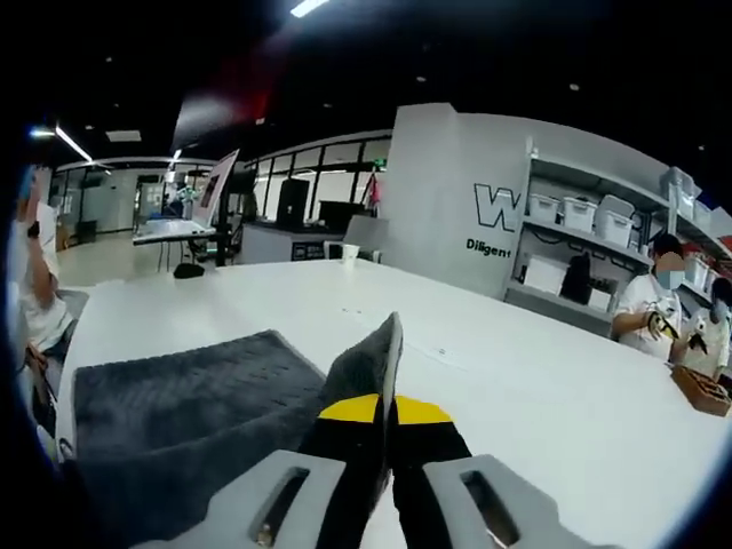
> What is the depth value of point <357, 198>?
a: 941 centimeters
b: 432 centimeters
b: 432 centimeters
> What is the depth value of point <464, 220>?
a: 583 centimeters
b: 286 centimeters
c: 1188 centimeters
b: 286 centimeters
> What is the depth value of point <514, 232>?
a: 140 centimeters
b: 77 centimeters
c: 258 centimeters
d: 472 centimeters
c: 258 centimeters
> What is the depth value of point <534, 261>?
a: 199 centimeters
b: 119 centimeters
a: 199 centimeters
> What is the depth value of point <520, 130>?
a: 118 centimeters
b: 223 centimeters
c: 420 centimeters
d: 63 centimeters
b: 223 centimeters
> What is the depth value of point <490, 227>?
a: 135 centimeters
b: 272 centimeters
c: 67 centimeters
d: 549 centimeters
b: 272 centimeters
